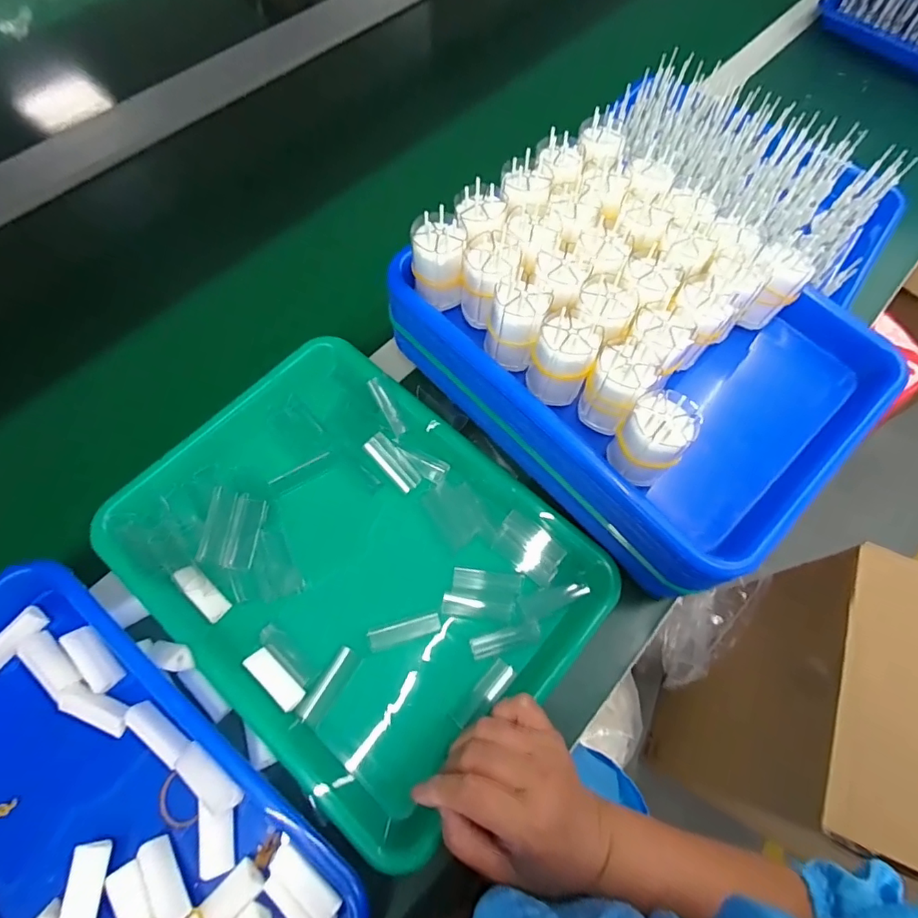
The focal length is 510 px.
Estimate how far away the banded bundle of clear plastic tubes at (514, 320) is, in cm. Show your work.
Endpoints: (533, 284), (503, 368)
Real size ~ 6.2 cm
Apparent size = sqrt((533 - 503)**2 + (368 - 284)**2) = 89 px
Depth = focal length * real size / apparent size = 510 * 6.2 / 89 = 35.5 cm
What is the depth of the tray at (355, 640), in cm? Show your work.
Endpoints: (98, 509), (436, 848)
Real size ~ 36.9 cm
Apparent size = sqrt((436 - 98)**2 + (848 - 509)**2) = 479 px
Depth = focal length * real size / apparent size = 510 * 36.9 / 479 = 39.3 cm
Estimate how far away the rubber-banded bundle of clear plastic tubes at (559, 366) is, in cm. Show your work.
Endpoints: (579, 319), (543, 403)
Real size ~ 6.2 cm
Apparent size = sqrt((579 - 543)**2 + (403 - 319)**2) = 91 px
Depth = focal length * real size / apparent size = 510 * 6.2 / 91 = 34.7 cm
